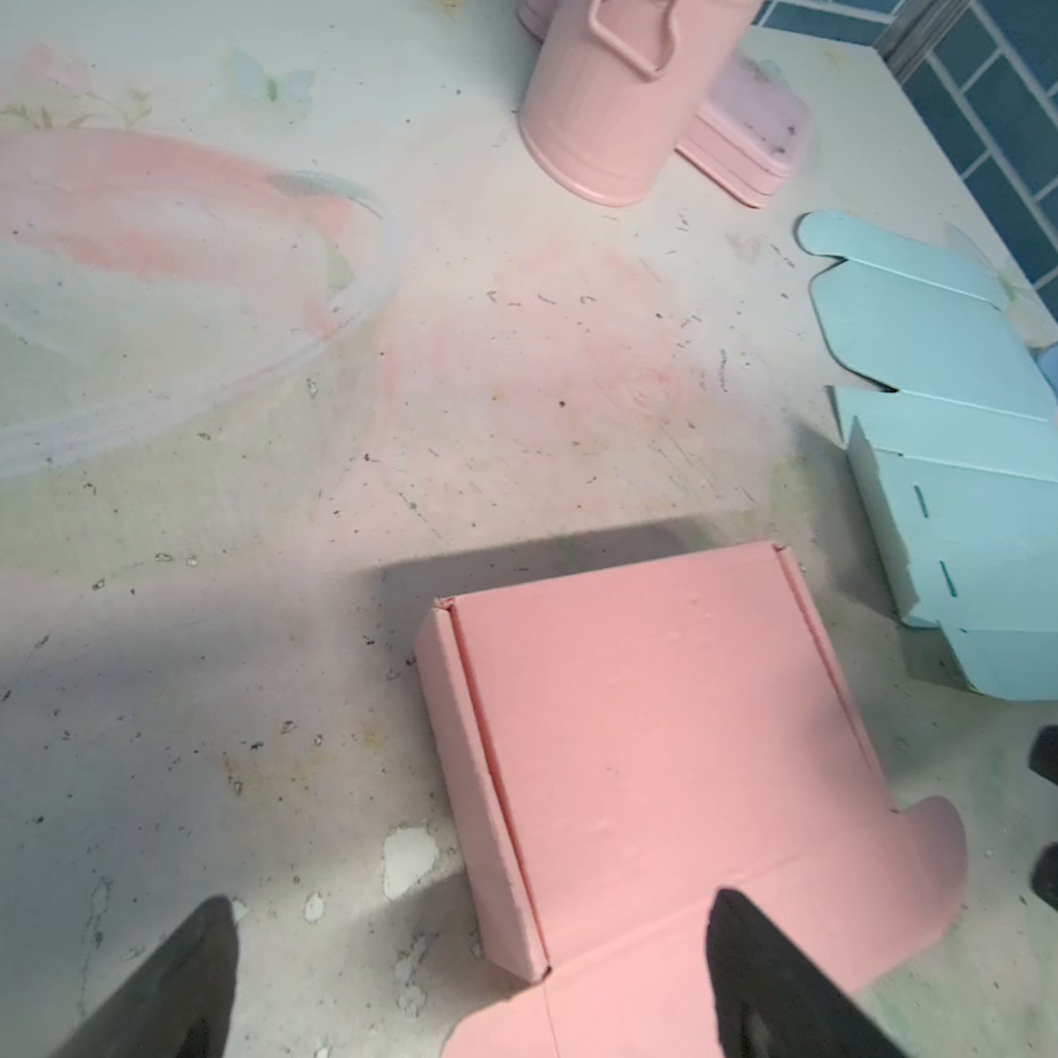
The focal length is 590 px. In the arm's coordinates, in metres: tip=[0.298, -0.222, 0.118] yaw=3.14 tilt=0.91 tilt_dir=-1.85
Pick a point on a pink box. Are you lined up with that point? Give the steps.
Pink box: pixel (658, 755)
Going straight down, the gripper lands at: (346, 883)
Offset right in the image ≈ 0.091 m
Offset up in the image ≈ 0.034 m
Image right, in the arm's axes = (cos(yaw), sin(yaw)) = (cos(3.14), sin(3.14)) = (-1.000, 0.002)
Image up, in the arm's axes = (-sin(yaw), cos(yaw)) = (-0.002, -1.000)
Move = offset right × image right + offset up × image up = 0.091 × (-1.000, 0.002) + 0.034 × (-0.002, -1.000) = (-0.091, -0.034) m
Target = tip + move = (0.298, -0.222) + (-0.091, -0.034) = (0.207, -0.256) m
Length of the move = √((-0.091)² + (-0.034)²) = 0.097 m
Lined up (within 0.02 m)? 0.097 ≥ 0.02, so no
